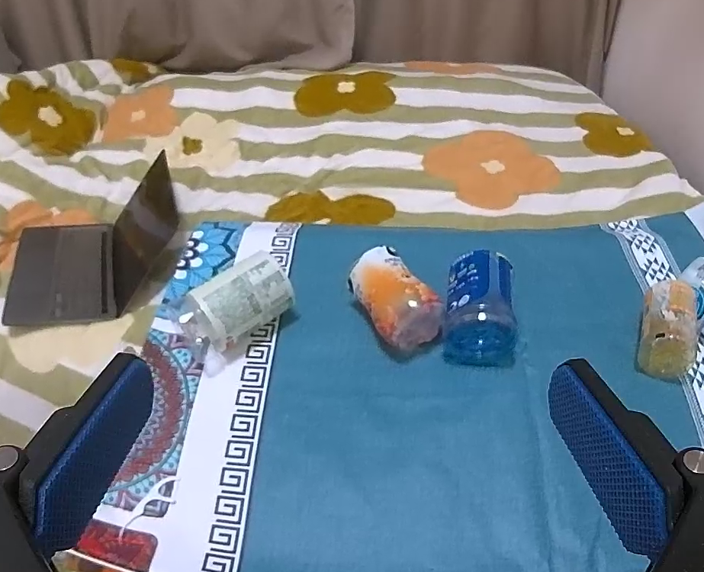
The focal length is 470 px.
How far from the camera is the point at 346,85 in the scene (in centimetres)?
115.7

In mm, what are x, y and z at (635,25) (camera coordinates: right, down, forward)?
(893, -778, 1101)

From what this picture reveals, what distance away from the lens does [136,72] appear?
1.312m

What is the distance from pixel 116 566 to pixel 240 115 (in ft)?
3.446

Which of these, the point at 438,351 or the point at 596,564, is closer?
the point at 596,564

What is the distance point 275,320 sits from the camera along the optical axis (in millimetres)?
452

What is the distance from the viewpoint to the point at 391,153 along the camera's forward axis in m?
0.973

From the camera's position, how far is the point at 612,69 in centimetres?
129.0

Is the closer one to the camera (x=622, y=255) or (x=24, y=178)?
(x=622, y=255)

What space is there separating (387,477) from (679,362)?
28.3cm

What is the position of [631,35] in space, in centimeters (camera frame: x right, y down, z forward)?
(89.4, -76.0, 113.7)

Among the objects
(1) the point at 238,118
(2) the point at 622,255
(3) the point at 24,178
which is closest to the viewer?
(2) the point at 622,255

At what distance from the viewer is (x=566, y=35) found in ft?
4.417

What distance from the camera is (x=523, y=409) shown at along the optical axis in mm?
376

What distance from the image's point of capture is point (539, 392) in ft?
1.267

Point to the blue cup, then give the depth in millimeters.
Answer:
(479, 307), 377 millimeters

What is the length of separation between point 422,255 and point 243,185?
0.540m

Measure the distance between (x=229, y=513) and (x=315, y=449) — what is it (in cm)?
8.7
